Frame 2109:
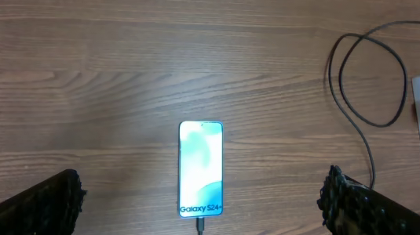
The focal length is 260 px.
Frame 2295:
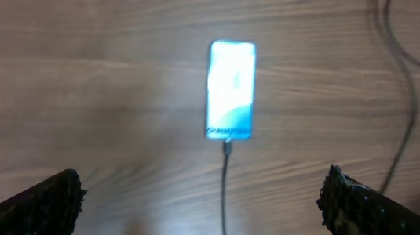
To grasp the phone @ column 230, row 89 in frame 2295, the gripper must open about 77 mm.
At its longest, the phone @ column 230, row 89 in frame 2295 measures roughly 160 mm.
